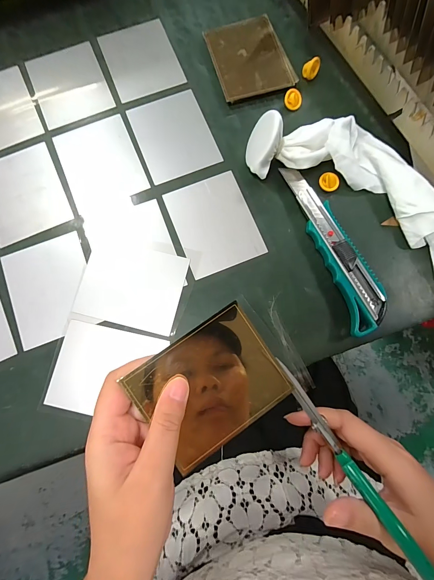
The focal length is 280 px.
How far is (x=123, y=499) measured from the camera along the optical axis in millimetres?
161

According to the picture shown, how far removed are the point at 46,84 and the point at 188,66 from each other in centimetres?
16.6

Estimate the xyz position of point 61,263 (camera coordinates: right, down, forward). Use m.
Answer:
(-0.157, -0.027, 0.280)

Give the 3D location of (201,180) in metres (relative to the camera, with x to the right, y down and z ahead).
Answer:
(-0.017, -0.117, 0.299)

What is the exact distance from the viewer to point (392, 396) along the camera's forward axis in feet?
3.114

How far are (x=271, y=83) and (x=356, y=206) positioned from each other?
0.556 ft

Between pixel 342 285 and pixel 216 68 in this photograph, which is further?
pixel 216 68

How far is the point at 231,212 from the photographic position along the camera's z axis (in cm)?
29.3

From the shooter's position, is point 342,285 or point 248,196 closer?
point 342,285

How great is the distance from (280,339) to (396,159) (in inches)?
8.63

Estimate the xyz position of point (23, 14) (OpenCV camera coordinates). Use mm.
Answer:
(-236, -335, 340)

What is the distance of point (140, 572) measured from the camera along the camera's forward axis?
0.159 m

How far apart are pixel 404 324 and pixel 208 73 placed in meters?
0.351

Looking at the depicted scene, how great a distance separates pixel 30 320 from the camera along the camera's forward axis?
0.271 metres

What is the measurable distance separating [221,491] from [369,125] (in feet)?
1.448

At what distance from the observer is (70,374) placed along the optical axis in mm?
269

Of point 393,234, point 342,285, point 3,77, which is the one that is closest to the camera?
point 342,285

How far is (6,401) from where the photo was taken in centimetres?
25.8

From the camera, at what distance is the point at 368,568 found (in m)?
0.205

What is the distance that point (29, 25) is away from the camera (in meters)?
0.341

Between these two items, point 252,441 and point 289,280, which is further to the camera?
point 252,441

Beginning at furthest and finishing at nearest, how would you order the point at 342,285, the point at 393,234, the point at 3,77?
the point at 3,77 > the point at 393,234 > the point at 342,285

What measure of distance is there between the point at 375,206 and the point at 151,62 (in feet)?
1.010
